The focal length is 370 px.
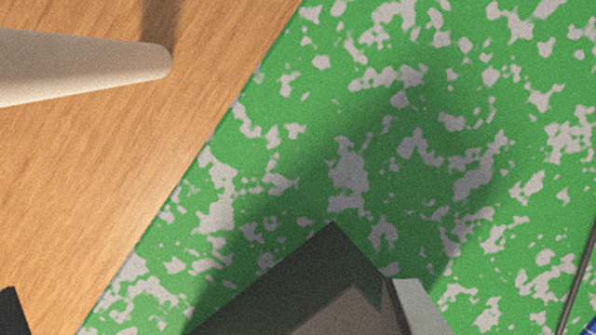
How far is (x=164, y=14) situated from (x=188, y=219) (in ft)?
3.02

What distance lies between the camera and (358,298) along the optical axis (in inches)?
5.36

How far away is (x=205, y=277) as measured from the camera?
19.4cm

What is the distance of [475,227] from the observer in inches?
7.63

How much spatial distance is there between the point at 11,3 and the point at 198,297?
109.6 centimetres

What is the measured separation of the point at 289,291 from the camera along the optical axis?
16.2cm

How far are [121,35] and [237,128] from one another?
954mm

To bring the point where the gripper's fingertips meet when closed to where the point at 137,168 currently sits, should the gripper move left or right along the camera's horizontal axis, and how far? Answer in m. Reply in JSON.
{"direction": "left", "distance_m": 0.438}

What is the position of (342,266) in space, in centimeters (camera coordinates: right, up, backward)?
(1.8, -4.0, -14.9)

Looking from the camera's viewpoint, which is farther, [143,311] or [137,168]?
[137,168]

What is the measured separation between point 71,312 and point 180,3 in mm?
1005

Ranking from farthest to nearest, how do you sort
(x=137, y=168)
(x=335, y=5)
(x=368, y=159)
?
(x=137, y=168), (x=368, y=159), (x=335, y=5)

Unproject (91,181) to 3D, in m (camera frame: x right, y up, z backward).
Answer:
(-0.592, -0.041, -1.069)

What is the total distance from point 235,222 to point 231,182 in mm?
21

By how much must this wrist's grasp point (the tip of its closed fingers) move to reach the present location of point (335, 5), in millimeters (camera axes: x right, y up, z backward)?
(38, 102, -75)

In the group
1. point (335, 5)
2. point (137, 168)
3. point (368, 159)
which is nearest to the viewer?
point (335, 5)

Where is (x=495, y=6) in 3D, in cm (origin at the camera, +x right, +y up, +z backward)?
(8.7, 7.1, -16.3)

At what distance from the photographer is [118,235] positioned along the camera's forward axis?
112.0cm

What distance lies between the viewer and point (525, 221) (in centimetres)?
19.4

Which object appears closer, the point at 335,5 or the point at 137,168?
the point at 335,5

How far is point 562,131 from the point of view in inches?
7.14

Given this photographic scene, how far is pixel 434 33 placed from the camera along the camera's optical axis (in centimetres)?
16.5

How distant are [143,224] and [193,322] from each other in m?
1.00

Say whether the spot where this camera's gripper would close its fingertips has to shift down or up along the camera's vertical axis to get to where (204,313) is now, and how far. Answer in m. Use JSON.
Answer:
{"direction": "down", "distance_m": 0.046}

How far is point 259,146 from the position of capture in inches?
6.92

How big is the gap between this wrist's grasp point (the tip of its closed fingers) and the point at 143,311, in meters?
0.14
